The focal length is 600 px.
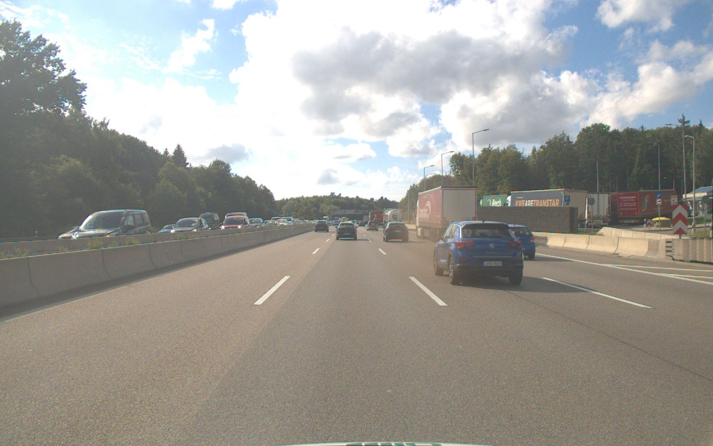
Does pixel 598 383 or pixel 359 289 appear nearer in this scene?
pixel 598 383

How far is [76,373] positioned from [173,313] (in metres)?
3.94

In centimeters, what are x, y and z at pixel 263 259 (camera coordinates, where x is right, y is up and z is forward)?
(-403, -157, 2454)

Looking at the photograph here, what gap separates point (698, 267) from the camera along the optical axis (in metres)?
20.6

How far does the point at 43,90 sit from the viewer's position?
214 ft

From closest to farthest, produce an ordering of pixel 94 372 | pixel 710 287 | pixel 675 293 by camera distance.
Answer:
pixel 94 372, pixel 675 293, pixel 710 287

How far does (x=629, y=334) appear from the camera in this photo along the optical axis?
8.25m

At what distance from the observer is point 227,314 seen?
32.5ft

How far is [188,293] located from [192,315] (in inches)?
135

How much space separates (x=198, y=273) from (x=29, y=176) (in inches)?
2909

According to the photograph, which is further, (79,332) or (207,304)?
(207,304)

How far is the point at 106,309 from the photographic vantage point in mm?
10590

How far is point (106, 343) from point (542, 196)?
2450 inches

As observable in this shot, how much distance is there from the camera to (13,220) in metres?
74.0

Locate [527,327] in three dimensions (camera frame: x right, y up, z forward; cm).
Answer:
(241, -151, 875)

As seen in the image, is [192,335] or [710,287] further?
[710,287]

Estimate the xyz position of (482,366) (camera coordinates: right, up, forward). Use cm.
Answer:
(129, -151, 646)

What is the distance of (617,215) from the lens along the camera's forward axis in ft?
241

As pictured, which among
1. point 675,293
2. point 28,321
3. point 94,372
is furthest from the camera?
point 675,293

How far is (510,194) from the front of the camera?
242 ft

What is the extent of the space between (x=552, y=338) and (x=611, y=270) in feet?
40.1

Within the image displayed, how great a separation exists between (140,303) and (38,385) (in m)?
5.83

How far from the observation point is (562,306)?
1110 cm
